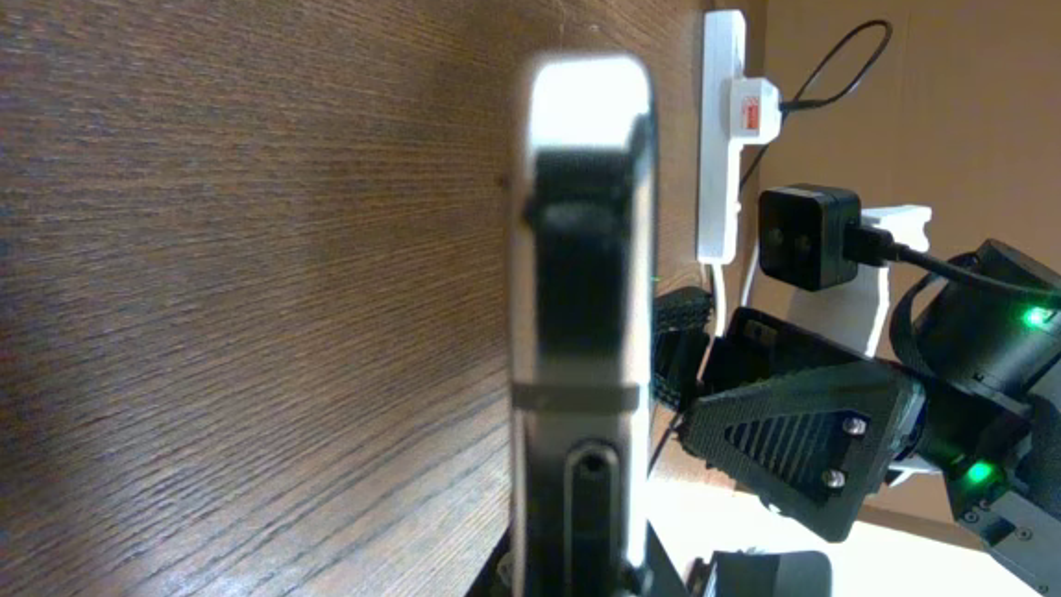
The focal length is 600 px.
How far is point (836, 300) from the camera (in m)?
0.268
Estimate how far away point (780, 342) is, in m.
0.283
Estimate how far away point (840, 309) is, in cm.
26.7
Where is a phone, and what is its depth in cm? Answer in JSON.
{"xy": [585, 158], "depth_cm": 5.3}
